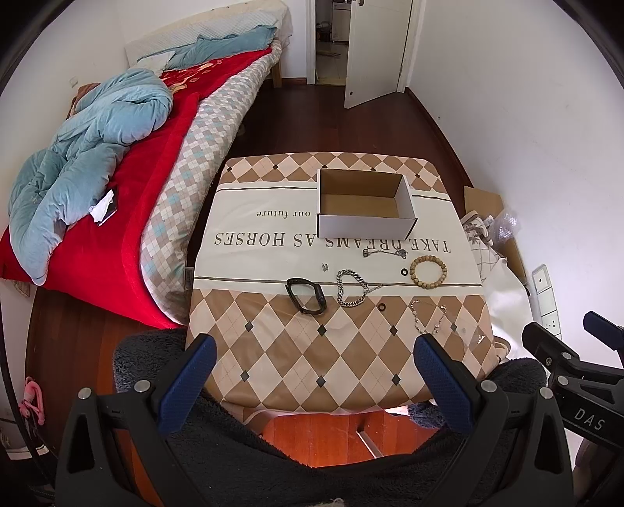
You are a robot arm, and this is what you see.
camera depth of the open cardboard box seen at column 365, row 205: 19.4 in
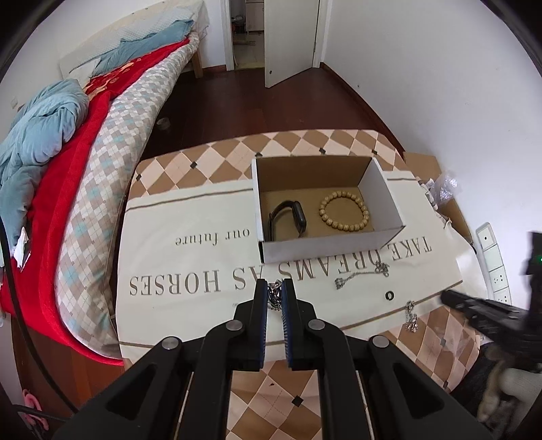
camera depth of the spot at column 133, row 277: 10.0 in
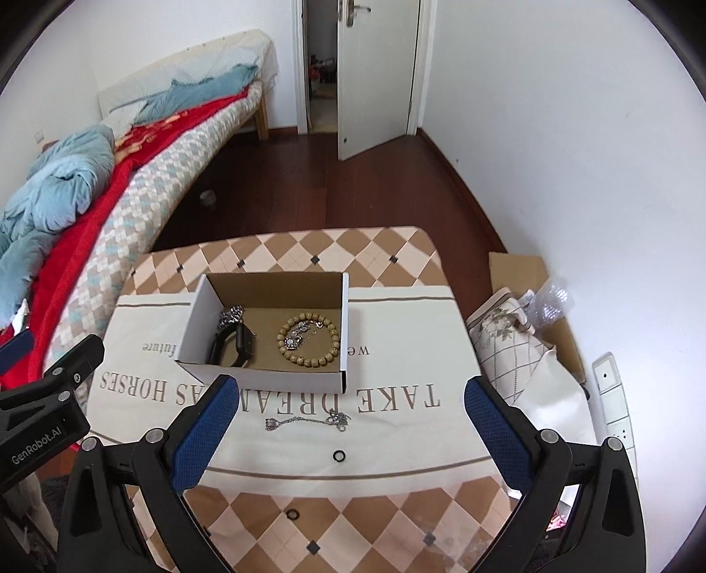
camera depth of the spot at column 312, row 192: 51.6 in
